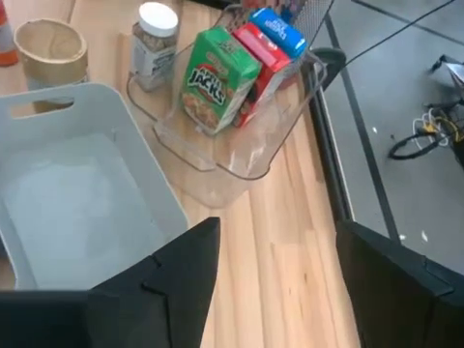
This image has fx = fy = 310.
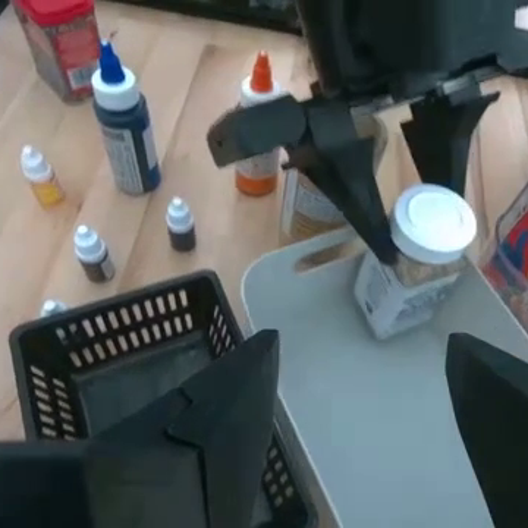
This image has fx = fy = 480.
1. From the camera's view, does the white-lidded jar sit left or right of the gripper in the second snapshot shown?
right
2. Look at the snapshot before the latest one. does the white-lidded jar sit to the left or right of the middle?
left
